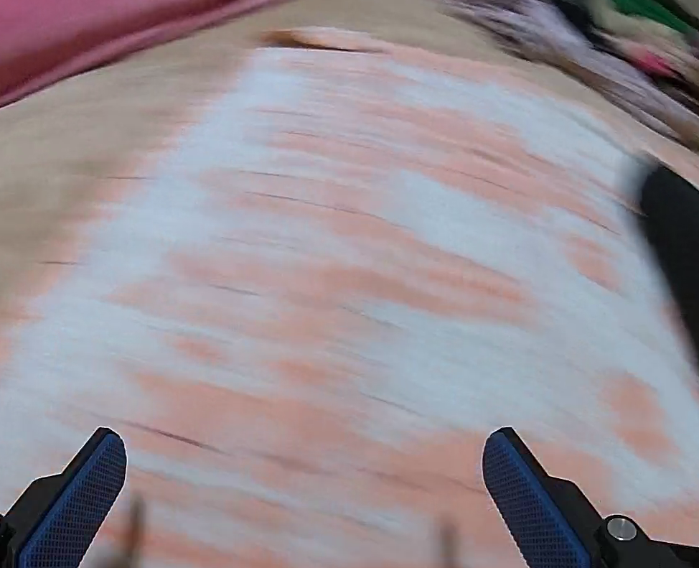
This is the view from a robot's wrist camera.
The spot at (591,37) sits 142.3 cm from the camera.
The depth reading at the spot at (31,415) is 11.6 cm.
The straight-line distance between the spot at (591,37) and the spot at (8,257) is 200.3 cm.
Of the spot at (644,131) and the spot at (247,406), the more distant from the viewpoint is the spot at (644,131).
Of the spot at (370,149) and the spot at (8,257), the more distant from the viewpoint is the spot at (370,149).
